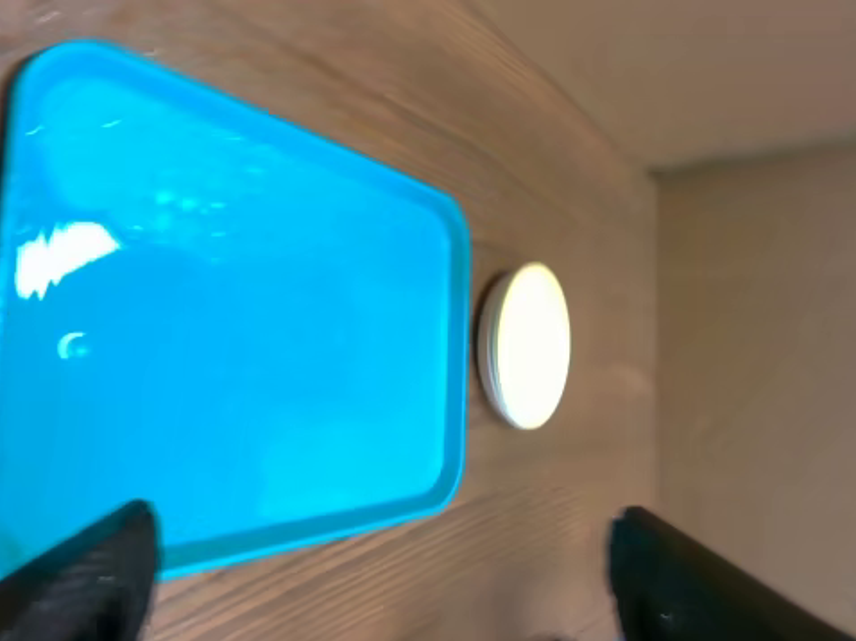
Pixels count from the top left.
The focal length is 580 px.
> Estimate how much forward motion is left before the fingertips draw level with the tray located at (226,360). [cm] Format: JSON
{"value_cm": 26.9}
> For the next grasp on the tray located at (226,360), shift left or shift right? Format: JSON
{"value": "left"}
